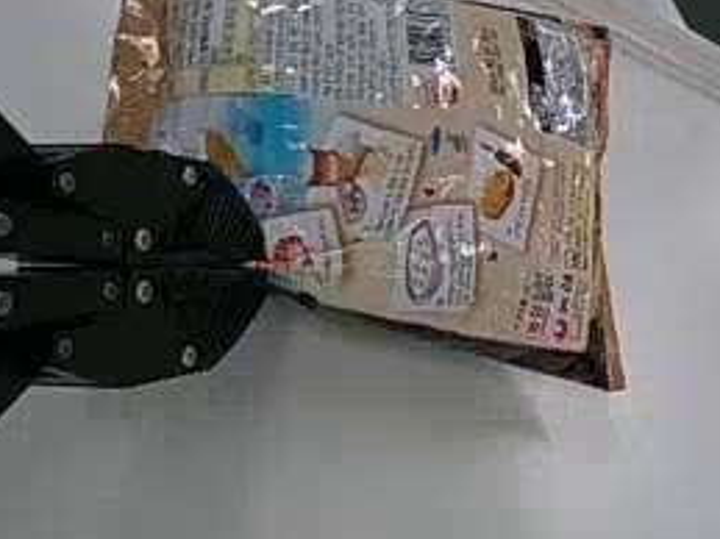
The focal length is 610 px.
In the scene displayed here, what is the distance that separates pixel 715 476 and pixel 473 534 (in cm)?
14.2

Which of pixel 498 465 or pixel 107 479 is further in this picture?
pixel 498 465

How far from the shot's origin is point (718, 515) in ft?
0.854

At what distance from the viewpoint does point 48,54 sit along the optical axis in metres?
0.284

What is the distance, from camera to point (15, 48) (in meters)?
0.281

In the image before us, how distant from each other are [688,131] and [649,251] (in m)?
0.206

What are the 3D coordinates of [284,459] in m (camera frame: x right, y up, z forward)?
(-0.025, -0.065, 0.213)

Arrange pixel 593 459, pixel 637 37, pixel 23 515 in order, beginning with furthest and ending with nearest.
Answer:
1. pixel 637 37
2. pixel 593 459
3. pixel 23 515

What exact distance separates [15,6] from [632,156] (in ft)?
1.277

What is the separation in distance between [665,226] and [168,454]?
0.344 m

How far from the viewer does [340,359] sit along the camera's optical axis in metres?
0.244

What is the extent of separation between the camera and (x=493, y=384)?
0.857 ft

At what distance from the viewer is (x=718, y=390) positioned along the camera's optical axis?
1.022ft

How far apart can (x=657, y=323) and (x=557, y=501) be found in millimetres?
142

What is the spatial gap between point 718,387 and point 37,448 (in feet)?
1.041

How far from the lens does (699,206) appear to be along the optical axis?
42.9 centimetres

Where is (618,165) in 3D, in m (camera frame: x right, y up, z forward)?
(0.189, 0.077, 0.419)

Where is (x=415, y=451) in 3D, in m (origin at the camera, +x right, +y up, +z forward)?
(0.022, -0.070, 0.231)

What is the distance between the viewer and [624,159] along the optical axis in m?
0.429

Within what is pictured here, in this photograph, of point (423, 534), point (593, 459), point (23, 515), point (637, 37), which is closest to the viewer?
point (23, 515)

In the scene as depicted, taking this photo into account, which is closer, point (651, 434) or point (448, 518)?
point (448, 518)

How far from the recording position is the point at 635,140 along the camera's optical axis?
1.490ft

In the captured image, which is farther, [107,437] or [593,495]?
[593,495]
